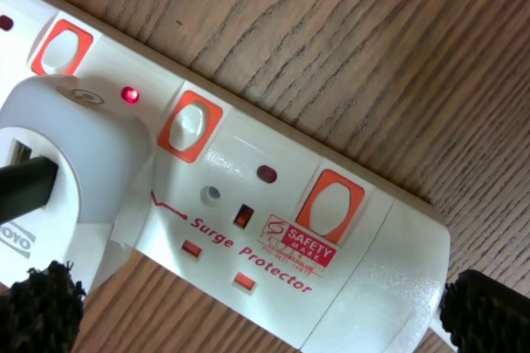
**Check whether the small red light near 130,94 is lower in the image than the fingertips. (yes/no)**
No.

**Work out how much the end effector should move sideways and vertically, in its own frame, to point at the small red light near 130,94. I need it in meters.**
Go 0.048 m left and 0.034 m up.

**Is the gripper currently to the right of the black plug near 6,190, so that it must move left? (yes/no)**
yes

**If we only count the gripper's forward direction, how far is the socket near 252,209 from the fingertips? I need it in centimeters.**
Estimated 3.6 cm.

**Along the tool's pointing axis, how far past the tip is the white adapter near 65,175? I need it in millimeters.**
Approximately 17 mm.

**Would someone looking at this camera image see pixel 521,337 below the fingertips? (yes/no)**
Yes.

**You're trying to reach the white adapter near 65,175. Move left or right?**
Going by the photo, left.

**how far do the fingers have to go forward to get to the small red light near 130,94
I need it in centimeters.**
The small red light near 130,94: 5.4 cm.

